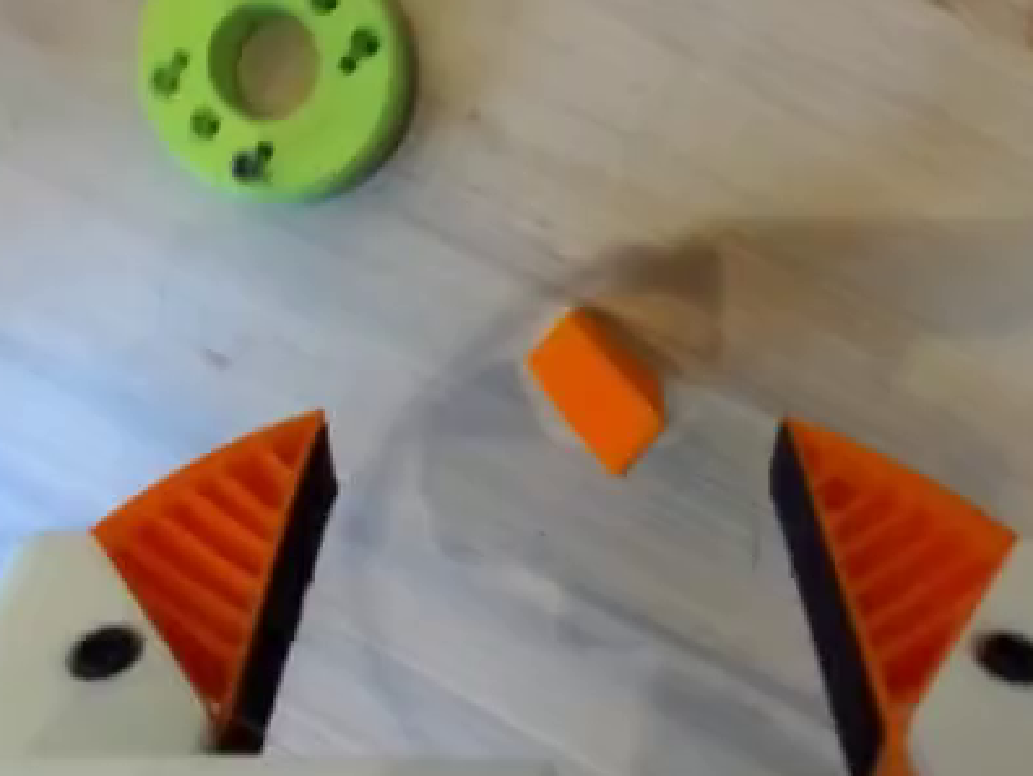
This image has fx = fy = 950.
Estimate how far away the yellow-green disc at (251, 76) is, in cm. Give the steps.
Actual size ≈ 8.9 cm
Edges: (141, 76), (409, 76)
Size in pixels = 409 − 141 = 268 px
Depth = focal length × actual size ÷ size in pixels = 950 × 8.9 ÷ 268 = 31.5 cm
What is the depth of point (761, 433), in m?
0.33
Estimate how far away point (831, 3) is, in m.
0.31
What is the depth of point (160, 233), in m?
0.34
